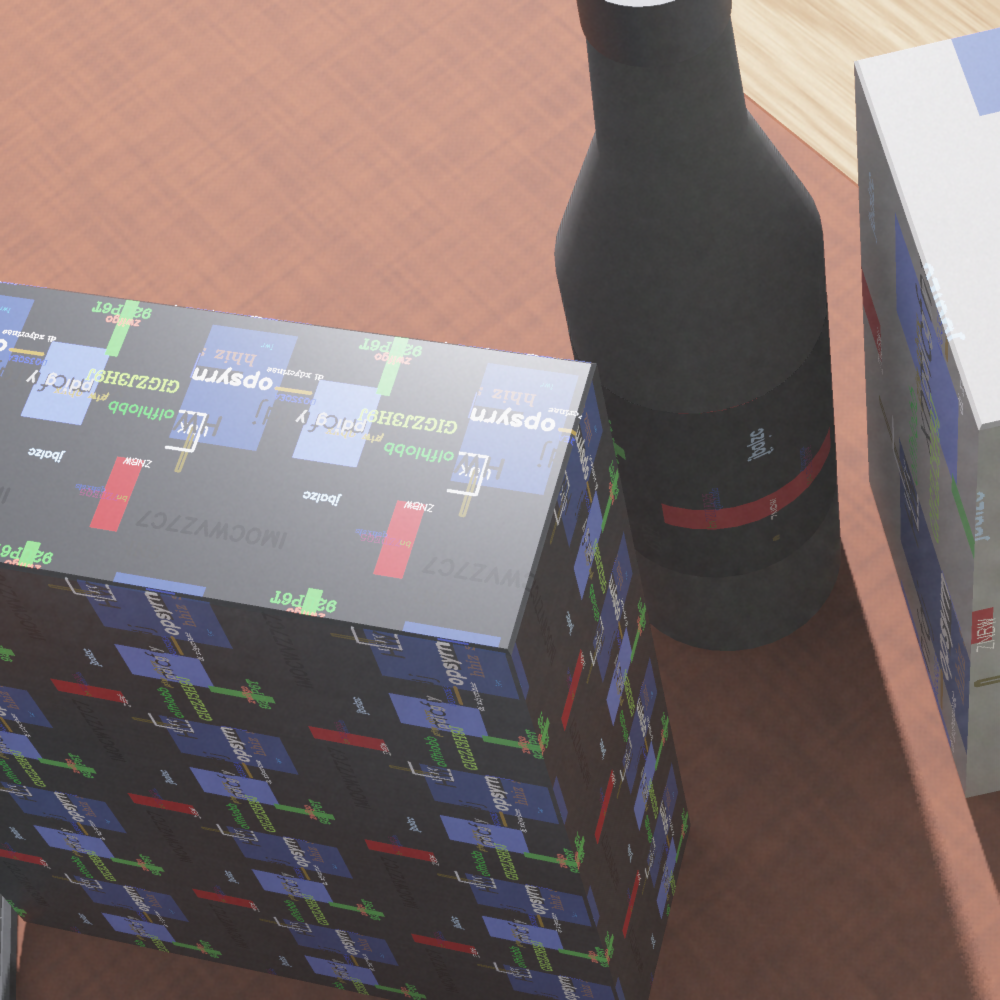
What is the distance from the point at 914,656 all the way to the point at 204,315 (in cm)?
25.0

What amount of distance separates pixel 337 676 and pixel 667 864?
0.177m

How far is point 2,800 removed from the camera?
0.543 metres

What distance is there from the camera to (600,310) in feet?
1.708

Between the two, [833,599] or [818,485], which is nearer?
[818,485]

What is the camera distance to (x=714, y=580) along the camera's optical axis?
0.602 m

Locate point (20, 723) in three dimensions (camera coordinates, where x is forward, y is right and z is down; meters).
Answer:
(0.497, -0.099, 0.046)

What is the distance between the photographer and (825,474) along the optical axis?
1.937ft

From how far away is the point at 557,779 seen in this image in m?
0.454

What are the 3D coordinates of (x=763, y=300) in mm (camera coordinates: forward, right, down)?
(514, 57, -43)

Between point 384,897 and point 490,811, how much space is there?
71 millimetres

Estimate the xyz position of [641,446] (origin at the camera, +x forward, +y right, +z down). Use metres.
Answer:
(0.557, 0.033, -0.012)

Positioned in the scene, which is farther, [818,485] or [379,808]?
[818,485]

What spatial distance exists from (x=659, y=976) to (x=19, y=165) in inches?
13.42

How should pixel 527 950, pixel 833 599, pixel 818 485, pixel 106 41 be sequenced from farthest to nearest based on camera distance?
1. pixel 106 41
2. pixel 833 599
3. pixel 818 485
4. pixel 527 950

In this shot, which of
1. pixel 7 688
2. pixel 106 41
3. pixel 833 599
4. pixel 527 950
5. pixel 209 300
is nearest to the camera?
pixel 7 688

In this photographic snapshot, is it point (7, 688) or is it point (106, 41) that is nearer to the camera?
point (7, 688)

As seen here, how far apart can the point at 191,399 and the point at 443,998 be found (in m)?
0.204

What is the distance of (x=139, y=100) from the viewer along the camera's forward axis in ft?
2.522

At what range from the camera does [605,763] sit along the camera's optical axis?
0.495 meters

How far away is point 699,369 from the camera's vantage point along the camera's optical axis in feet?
1.715

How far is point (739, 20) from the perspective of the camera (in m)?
1.665

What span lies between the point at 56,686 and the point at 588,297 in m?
0.143
